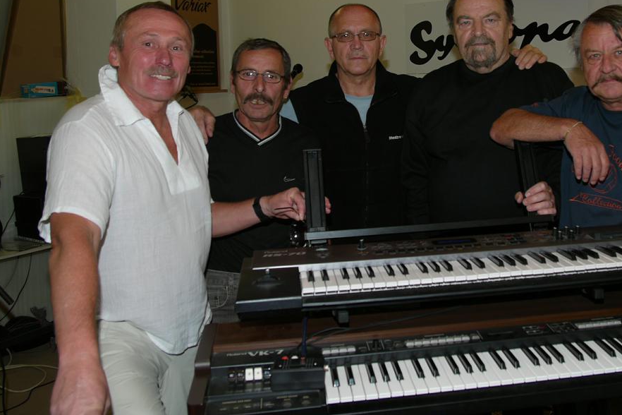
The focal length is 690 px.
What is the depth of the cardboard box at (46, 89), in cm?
373.1
